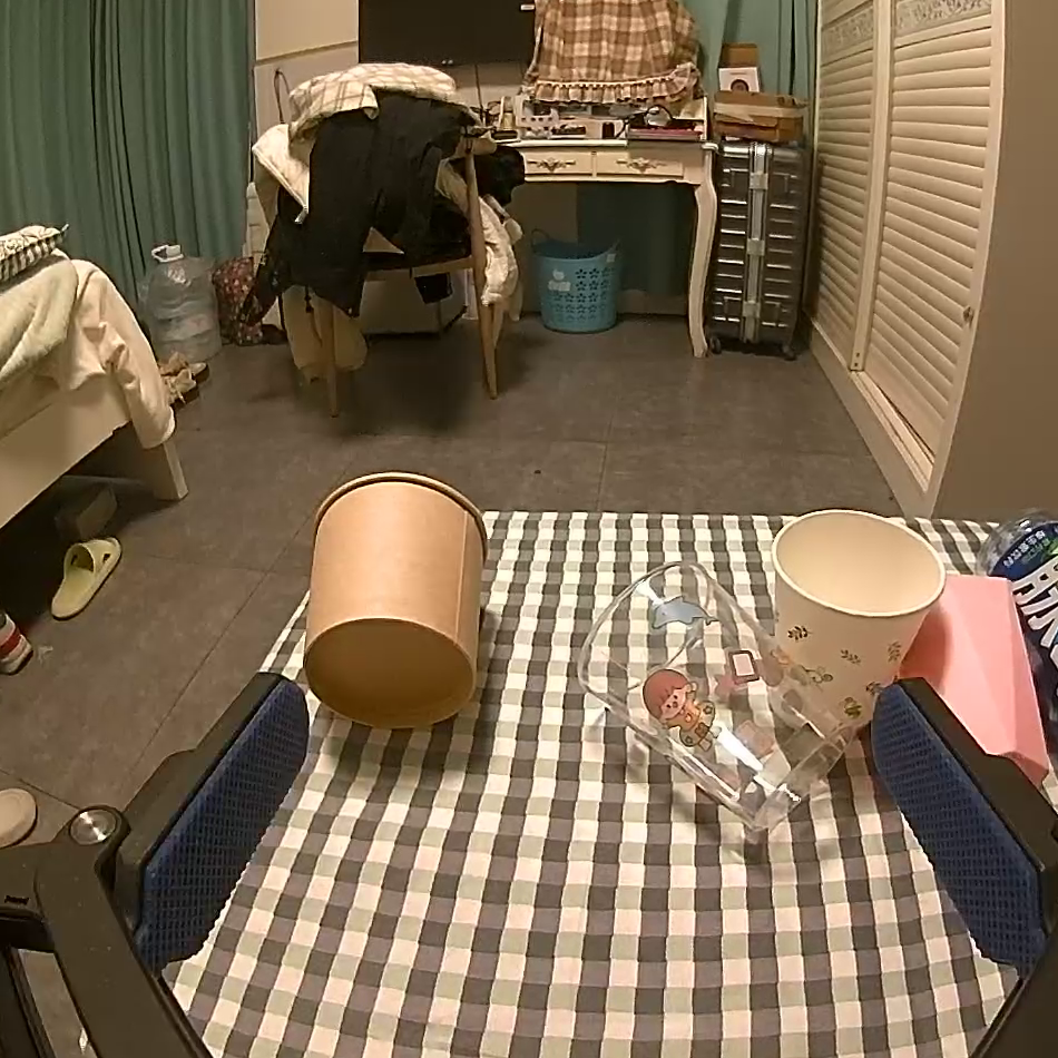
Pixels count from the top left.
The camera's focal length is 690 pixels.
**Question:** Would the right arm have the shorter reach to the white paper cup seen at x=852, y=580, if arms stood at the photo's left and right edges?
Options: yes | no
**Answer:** yes

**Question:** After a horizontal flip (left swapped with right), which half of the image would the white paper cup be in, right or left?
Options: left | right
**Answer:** left

